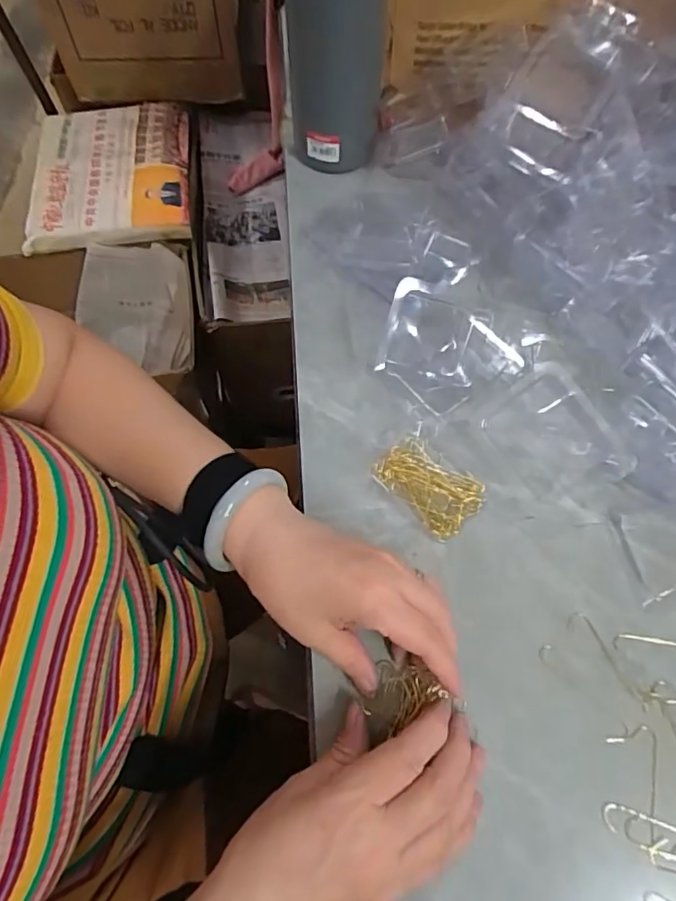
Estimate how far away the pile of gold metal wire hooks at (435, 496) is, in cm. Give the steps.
Edge pixels: (392, 446), (467, 519)
True size: about 7.4 cm
Size in the image = sqrt((467 - 392)^2 + (519 - 446)^2) = 105 px
Focal length: about 530 px
Distance = focal length * true size / size in the image = 530 * 7.4 / 105 = 37.4 cm
